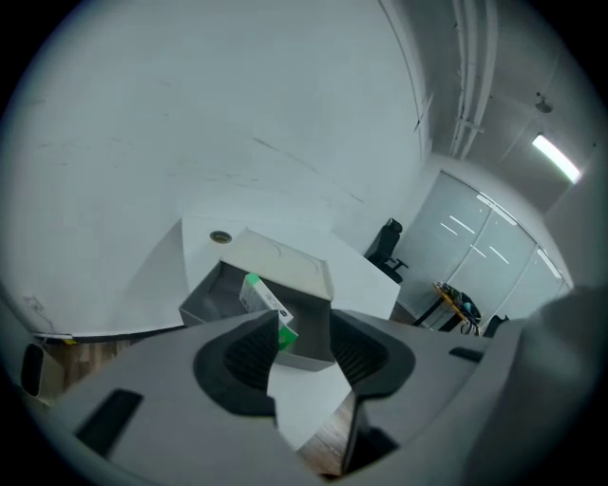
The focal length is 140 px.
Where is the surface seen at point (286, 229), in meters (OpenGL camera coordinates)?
(-0.082, 0.056, -0.600)

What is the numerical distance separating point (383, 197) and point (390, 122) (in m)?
0.706

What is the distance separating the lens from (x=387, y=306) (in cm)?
45.2

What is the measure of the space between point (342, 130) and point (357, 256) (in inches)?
24.86

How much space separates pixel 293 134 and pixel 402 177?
56.02 inches

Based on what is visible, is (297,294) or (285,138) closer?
(297,294)

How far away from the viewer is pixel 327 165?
0.578m

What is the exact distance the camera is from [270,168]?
0.418 metres

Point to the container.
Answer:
[201,307]

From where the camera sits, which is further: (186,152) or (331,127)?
(331,127)

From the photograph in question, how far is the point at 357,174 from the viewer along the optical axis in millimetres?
762

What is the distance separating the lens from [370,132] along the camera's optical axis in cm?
61.0

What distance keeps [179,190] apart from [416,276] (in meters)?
2.813

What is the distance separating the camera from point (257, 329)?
72 mm

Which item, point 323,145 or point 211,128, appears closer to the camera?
point 211,128

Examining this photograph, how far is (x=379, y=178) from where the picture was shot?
96.6 centimetres

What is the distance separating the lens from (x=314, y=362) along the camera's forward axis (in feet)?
0.508

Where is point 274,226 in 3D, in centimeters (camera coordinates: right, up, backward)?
(-12.6, 6.4, -56.1)
